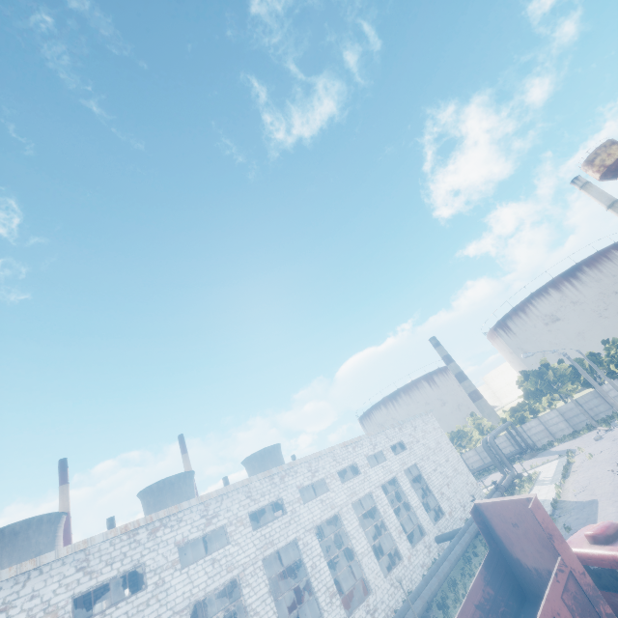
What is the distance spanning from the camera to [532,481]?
33.1m

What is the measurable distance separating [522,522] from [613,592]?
9.60ft

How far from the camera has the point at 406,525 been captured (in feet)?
113

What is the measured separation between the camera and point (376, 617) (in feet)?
66.3

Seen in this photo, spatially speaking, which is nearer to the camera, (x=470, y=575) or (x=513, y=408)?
(x=470, y=575)

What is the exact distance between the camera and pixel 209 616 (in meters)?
29.2

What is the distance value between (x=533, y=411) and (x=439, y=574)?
42096 mm

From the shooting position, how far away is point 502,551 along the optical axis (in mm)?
9883

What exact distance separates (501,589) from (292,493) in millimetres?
15516

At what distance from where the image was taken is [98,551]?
1446 centimetres

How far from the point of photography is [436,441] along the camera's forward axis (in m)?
38.8

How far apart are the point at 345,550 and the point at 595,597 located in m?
40.2

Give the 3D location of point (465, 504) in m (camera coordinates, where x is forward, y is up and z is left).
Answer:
(34.00, -21.52, -17.27)

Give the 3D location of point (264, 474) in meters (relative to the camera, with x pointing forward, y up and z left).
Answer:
(21.70, -11.63, 3.15)

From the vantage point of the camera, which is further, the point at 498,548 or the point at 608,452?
the point at 608,452

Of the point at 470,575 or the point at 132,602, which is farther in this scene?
the point at 470,575

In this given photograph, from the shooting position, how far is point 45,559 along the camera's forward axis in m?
13.2

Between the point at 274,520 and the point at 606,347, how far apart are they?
54899 millimetres

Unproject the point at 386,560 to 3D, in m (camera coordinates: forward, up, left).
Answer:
(26.86, -21.87, -6.76)

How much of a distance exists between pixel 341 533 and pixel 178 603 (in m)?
31.0

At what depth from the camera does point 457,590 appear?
1938 centimetres

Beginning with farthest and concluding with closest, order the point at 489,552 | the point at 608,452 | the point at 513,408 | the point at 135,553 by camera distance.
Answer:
1. the point at 513,408
2. the point at 608,452
3. the point at 135,553
4. the point at 489,552

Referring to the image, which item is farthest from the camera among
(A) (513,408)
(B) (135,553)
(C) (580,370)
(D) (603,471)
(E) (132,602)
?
(A) (513,408)
